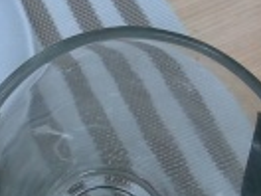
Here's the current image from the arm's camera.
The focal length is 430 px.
Estimate the distance between the camera and point x=115, y=6. No need to be exact. about 238 millimeters
What's the depth of point x=177, y=24 in this frame? No need to be exact. about 236 millimeters
What is the distance between the camera and point x=242, y=4? No need to be exact. about 244 millimeters
What's the distance from my viewpoint to point x=248, y=32? No need to be exact. about 238 millimeters
how far point x=115, y=6 from point x=177, y=24
No need to be exact. about 35 millimeters
Length of the straight line joining point x=248, y=32 and point x=242, y=4? No need to be exact. about 17 millimeters
